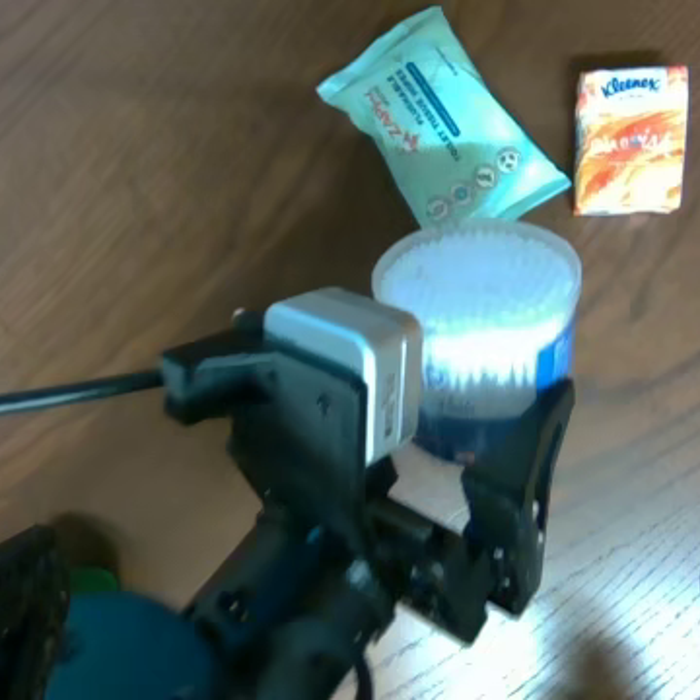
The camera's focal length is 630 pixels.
With x set to the teal wipes pack's center column, would img[:, :x] contain the packet seen at (634, 98)'s center?
A: yes B: no
Answer: B
If the photo were rotated 90 degrees counterclockwise, would the packet seen at (634, 98) appear above or below the teal wipes pack?
A: below B: above
Answer: B
